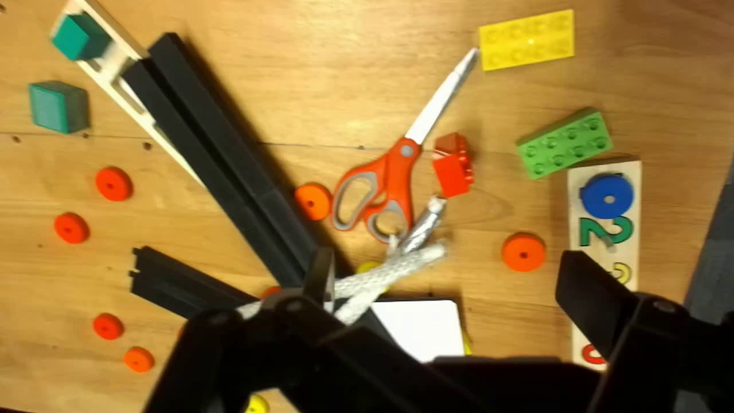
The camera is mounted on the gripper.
I'd like the distance from the camera to the point at (x=47, y=395). ~654 millimetres
Determine the distance from the point at (x=189, y=331) to the wooden worktop at (x=343, y=86). ~298 millimetres
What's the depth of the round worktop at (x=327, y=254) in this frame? not found
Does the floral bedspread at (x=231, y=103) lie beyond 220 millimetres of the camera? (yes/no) no floral bedspread in this image
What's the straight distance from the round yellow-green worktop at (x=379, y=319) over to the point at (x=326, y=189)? can't see any round yellow-green worktop
